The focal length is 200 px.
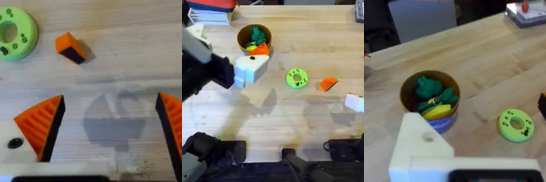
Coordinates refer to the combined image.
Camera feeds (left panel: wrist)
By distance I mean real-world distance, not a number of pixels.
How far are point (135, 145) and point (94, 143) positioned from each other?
65mm

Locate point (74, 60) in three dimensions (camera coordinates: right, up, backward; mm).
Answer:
(-25, 45, -298)

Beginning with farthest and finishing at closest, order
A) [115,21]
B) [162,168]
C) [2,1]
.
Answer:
1. [2,1]
2. [115,21]
3. [162,168]

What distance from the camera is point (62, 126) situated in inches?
13.09

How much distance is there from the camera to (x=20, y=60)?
0.352 meters

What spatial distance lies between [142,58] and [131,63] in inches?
0.78

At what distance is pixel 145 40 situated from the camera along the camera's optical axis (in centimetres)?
30.8

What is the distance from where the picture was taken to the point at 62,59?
336mm

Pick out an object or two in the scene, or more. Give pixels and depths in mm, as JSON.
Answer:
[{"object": "small orange wedge", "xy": [70, 47], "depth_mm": 245}, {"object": "green disc", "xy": [11, 32], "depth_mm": 353}]

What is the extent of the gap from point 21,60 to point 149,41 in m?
0.219

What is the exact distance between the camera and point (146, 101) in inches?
12.01

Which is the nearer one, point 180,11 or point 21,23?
point 180,11

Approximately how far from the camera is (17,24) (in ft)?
1.098

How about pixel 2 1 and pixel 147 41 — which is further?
pixel 2 1

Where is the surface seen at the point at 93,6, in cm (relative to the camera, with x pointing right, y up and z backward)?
(0.5, 14.1, -32.8)

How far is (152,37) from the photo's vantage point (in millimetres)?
306

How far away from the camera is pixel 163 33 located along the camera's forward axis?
302mm

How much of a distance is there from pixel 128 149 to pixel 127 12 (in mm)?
221
